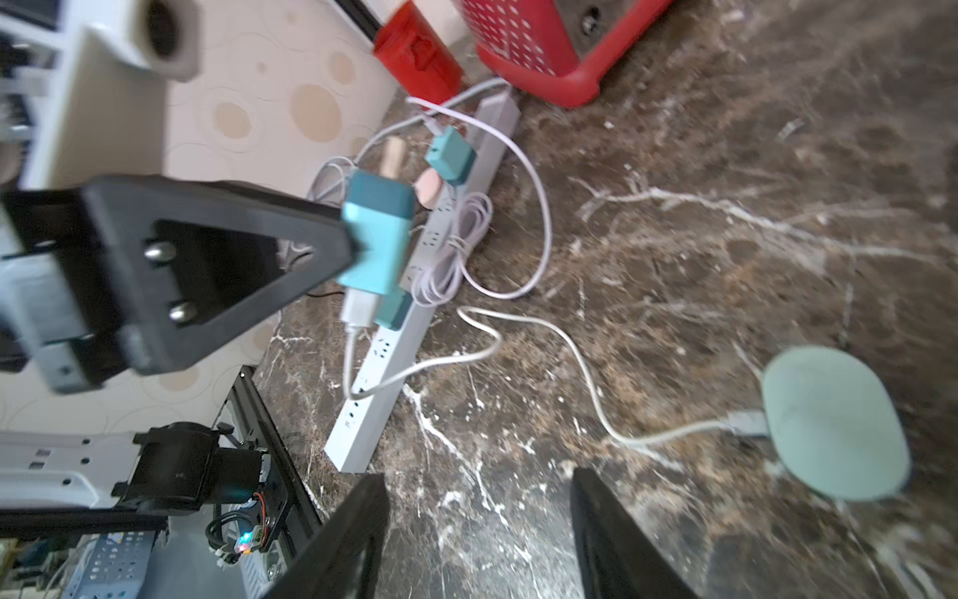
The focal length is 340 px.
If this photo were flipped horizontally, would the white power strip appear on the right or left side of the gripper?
right

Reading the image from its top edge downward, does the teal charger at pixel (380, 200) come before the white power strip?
yes

